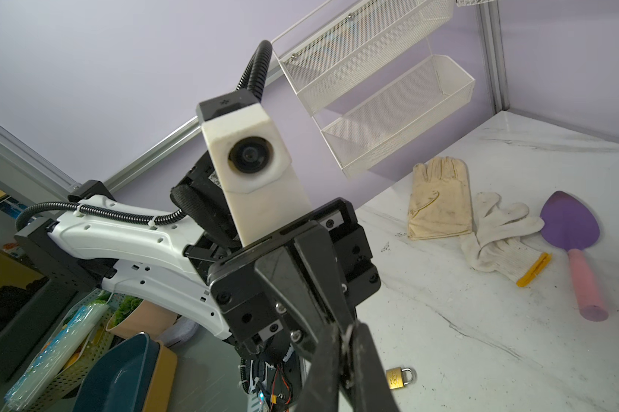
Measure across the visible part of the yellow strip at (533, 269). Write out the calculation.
Physical size ~ 6.8 cm
Edge pixels: (519, 286), (548, 254)
Size in pixels = sqrt((548 - 519)**2 + (286 - 254)**2) = 43 px
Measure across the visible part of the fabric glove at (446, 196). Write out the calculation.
Physical size ~ 13.2 cm
Edge pixels: (410, 200), (469, 194)
Size in pixels = sqrt((469 - 410)**2 + (200 - 194)**2) = 59 px
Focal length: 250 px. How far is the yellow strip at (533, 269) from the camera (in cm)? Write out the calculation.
Distance = focal length * physical size / size in pixels = 250 * 6.8 / 43 = 39.5 cm
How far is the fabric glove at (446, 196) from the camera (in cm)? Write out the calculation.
Distance = focal length * physical size / size in pixels = 250 * 13.2 / 59 = 55.9 cm
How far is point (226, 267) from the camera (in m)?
0.143
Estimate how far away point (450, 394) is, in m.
0.342
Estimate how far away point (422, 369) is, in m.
0.378
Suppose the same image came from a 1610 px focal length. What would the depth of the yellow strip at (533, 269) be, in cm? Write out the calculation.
Distance = focal length * physical size / size in pixels = 1610 * 6.8 / 43 = 254.6 cm
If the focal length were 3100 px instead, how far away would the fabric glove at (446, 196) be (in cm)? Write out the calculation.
Distance = focal length * physical size / size in pixels = 3100 * 13.2 / 59 = 693.6 cm
